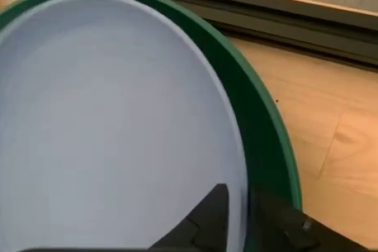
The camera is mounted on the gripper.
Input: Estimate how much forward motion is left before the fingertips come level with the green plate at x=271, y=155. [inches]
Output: 1.0 inches.
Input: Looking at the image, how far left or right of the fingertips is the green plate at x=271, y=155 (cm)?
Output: Right by 1.9 centimetres.
